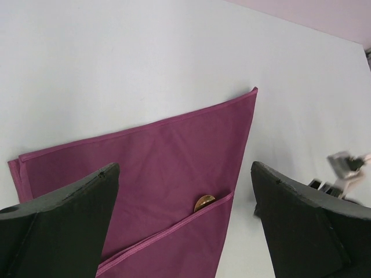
Q: Out of the spot at pixel <266, 159> and the spoon @ <204, 202>, which is closer in?
A) the spoon @ <204, 202>
B) the spot at pixel <266, 159>
A: A) the spoon @ <204, 202>
Q: What depth would a depth sensor at the camera report for the spot at pixel <98, 56>?
A) 10.4 cm
B) 20.0 cm
C) 73.6 cm
D) 38.4 cm
A: D) 38.4 cm
Q: Can you tell if the napkin @ <151, 156> is closer to the camera than the spot at pixel <137, 11>?
A) No
B) Yes
A: B) Yes
Q: Please tell me the depth of the spot at pixel <265, 30> as seen from the camera.
A) 28.1 cm
B) 118.6 cm
C) 57.7 cm
D) 243.9 cm
A: C) 57.7 cm
Q: Give me the range from the camera to the spot at pixel <237, 171>.
A) 88.4 cm
B) 177.6 cm
C) 44.0 cm
A: C) 44.0 cm
Q: What's the length of the vector from the spot at pixel <265, 30> to the napkin @ <151, 156>?
A) 45.0 cm
B) 28.7 cm
C) 18.3 cm
A: A) 45.0 cm
Q: Where along the depth axis is the spot at pixel <40, 18>, counting from the camera?
A) 25.3 cm
B) 36.0 cm
A: B) 36.0 cm
